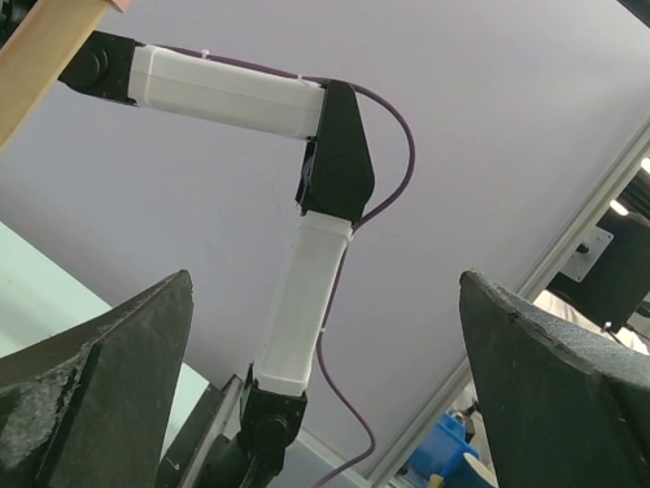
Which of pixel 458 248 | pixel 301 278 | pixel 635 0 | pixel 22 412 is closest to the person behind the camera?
pixel 22 412

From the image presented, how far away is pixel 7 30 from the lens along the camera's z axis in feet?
1.390

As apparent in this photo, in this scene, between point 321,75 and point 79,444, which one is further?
point 321,75

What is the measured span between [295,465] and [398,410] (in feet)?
0.728

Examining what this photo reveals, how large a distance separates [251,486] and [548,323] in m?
0.511

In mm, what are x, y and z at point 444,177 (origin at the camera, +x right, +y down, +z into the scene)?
(204, -114, 861)

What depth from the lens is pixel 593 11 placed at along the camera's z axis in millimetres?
838

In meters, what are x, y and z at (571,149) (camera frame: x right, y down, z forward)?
(0.427, -0.163, 0.863)

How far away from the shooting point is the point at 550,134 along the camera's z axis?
85.9cm

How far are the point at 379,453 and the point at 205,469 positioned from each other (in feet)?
1.399

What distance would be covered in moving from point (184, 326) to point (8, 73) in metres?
0.222

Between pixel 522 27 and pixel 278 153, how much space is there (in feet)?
1.528

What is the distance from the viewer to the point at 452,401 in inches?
35.02

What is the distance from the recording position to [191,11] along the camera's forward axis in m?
0.823

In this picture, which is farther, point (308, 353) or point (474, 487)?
point (474, 487)

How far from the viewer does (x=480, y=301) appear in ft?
0.424

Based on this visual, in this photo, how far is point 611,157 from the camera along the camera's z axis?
86.7 cm

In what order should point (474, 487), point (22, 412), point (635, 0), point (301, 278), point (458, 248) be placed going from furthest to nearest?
point (635, 0) → point (474, 487) → point (458, 248) → point (301, 278) → point (22, 412)

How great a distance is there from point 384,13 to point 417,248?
39.9cm

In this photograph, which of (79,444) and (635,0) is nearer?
(79,444)

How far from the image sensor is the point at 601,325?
37.91 inches

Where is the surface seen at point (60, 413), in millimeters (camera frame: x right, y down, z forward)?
(-40, 26, 78)

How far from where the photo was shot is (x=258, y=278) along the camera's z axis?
0.872 m
